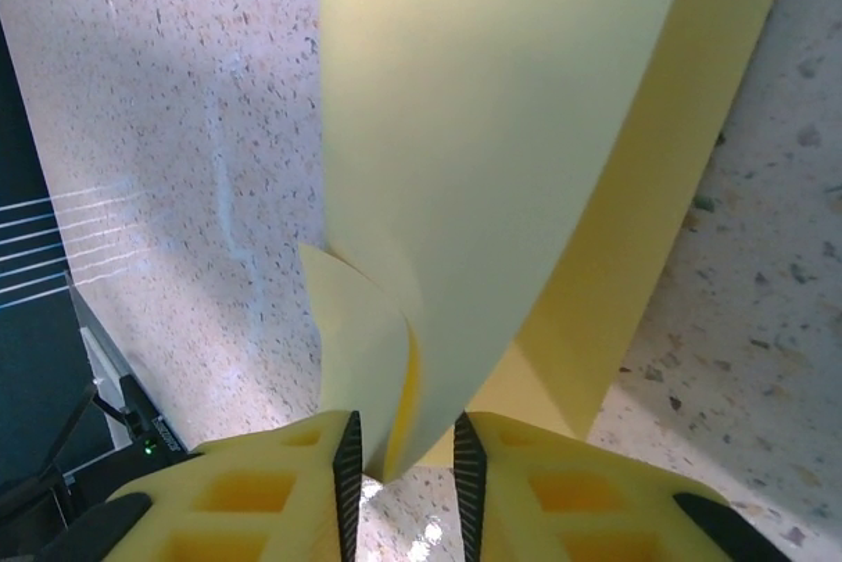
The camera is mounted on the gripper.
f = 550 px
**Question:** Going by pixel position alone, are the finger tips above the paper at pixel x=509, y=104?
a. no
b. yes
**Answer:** a.

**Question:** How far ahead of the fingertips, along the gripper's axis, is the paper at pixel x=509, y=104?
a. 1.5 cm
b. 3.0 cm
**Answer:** b.

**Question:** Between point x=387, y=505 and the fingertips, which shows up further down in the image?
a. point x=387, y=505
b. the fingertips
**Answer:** a.

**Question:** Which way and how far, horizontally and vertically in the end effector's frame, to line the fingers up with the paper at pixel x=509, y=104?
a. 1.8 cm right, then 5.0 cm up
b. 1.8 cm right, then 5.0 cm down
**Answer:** a.

